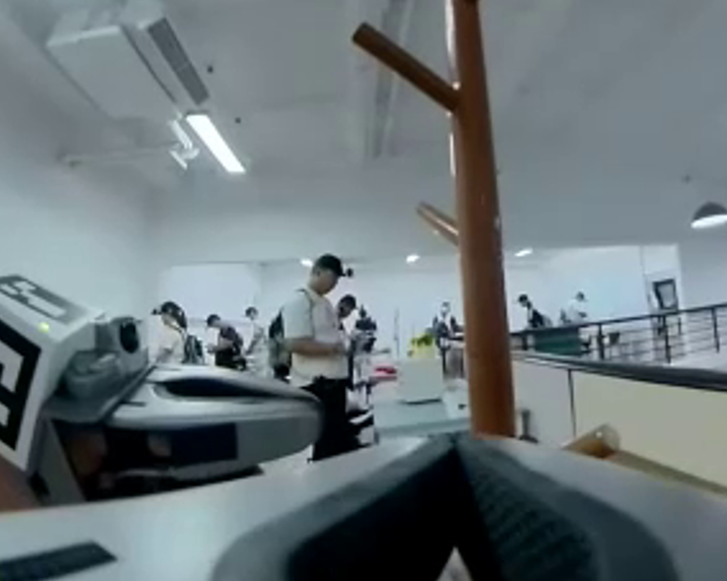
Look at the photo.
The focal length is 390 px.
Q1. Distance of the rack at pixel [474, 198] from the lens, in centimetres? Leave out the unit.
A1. 26.5

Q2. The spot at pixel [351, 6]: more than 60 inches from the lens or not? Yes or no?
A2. Yes.

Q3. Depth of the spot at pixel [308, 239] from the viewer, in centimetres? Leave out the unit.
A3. 507.4

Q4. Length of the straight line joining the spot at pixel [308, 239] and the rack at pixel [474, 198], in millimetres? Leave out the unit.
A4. 4911

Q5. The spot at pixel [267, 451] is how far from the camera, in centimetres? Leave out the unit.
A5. 20.0

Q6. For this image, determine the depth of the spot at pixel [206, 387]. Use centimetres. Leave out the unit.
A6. 23.7

